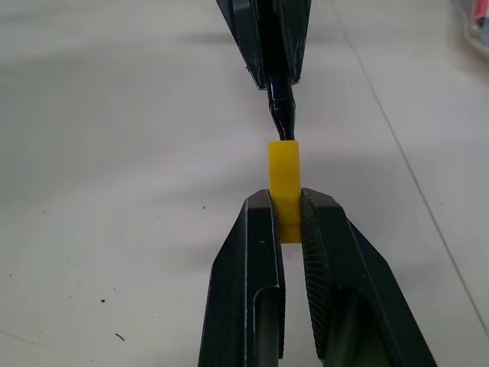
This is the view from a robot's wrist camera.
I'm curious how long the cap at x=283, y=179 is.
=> 32 mm
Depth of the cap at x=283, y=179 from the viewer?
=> 93 mm
